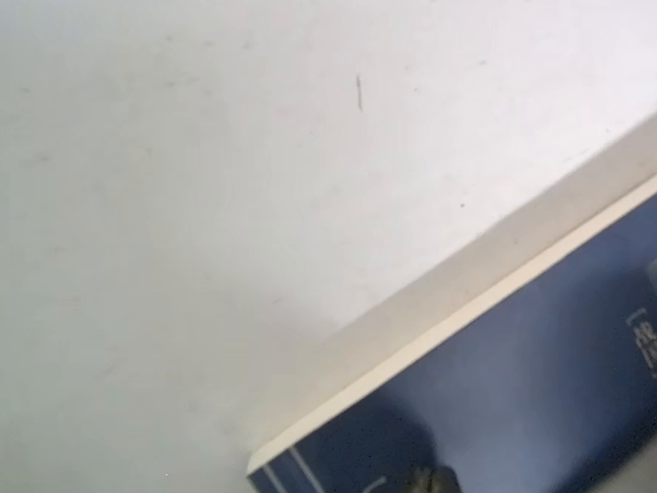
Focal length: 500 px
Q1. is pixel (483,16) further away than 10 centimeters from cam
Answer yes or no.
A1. no

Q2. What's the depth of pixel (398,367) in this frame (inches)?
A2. 3.7 inches

